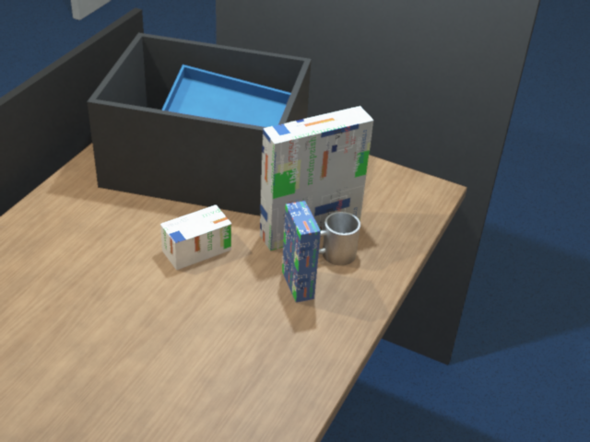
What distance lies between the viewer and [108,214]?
1.83 metres

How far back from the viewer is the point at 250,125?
67.49 inches

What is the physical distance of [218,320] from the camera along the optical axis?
5.286ft

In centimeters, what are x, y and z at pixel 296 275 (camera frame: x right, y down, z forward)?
(0.3, 10.2, 161.9)

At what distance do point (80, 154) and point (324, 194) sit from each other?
1.994ft

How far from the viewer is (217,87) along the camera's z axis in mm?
1977

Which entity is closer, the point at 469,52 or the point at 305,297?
the point at 305,297

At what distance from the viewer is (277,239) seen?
1753mm

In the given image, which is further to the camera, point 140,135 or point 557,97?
point 557,97

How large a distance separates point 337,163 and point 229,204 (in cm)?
27.9

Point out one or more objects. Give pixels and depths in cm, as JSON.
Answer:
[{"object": "mug", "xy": [339, 243], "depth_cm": 170.4}]

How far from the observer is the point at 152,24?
14.218 feet

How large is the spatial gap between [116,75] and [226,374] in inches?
28.16

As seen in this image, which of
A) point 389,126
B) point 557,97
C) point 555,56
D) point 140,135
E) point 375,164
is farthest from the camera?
point 555,56

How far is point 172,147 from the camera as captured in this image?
1779mm

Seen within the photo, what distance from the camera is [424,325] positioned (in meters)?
2.68

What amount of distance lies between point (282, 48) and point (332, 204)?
0.72 m

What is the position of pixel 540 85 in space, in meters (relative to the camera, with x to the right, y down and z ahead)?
(1.148, -0.635, 4.071)
